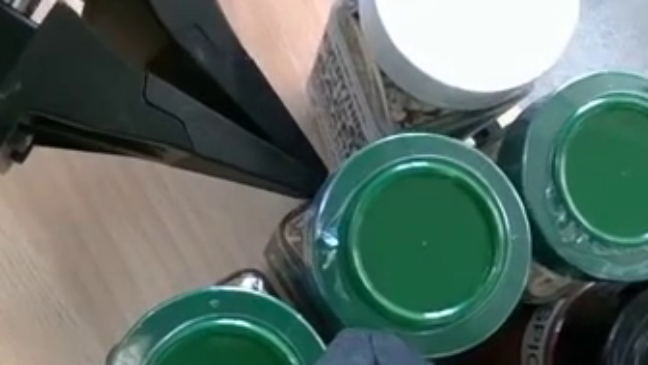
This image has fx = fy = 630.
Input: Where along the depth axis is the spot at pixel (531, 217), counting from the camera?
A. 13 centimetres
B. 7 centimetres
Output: A
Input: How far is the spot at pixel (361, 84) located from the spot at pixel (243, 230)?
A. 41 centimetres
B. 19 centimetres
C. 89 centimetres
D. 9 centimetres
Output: D
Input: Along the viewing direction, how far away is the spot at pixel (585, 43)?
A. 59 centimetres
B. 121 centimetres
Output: B
